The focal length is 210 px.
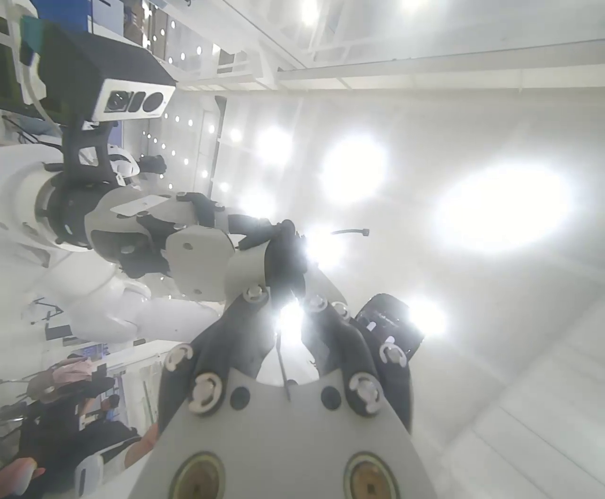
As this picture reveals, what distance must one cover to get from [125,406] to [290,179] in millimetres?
5947

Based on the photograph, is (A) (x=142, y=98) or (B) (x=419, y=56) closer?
(A) (x=142, y=98)

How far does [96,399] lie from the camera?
2.92 meters

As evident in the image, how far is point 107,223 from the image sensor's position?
0.462ft

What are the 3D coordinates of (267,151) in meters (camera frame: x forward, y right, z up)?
(5.346, -0.599, 2.448)

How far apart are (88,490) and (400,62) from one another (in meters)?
5.51

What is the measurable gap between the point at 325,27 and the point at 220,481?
6.57 m

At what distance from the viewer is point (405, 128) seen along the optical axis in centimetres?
373.8

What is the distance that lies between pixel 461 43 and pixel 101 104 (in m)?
5.04

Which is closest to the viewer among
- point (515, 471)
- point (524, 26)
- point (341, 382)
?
point (341, 382)

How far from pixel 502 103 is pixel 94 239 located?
15.819ft

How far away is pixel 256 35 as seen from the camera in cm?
473.1

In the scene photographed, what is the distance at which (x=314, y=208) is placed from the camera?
4.73 meters

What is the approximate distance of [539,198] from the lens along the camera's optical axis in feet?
9.62

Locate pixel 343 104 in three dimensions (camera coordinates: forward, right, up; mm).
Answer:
(4414, 1110, 3007)

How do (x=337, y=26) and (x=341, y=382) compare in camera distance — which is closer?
(x=341, y=382)

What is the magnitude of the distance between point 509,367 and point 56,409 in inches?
240.04

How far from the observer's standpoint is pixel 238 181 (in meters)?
5.79

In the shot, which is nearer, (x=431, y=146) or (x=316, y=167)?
(x=431, y=146)

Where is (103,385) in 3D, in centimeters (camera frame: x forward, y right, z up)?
(290.8, -258.9, -190.4)

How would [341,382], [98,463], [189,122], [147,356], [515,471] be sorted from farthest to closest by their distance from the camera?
[189,122], [147,356], [515,471], [98,463], [341,382]

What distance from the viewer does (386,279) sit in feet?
13.15

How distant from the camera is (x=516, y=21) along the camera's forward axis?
2808mm
